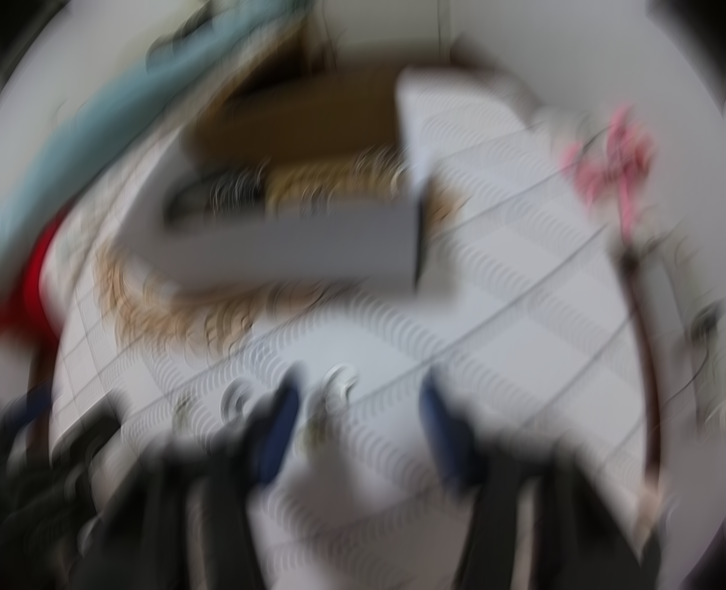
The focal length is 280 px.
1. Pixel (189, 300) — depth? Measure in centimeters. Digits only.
17.4
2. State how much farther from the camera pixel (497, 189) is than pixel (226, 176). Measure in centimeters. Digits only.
2.3
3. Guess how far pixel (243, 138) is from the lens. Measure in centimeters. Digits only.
17.4
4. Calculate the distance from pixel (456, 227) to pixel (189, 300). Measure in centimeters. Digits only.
18.9
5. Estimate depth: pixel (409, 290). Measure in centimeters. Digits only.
15.3
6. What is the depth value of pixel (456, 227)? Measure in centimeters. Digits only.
16.5
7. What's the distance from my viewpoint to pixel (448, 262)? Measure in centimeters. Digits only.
15.6
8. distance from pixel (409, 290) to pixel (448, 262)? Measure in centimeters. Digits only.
3.0
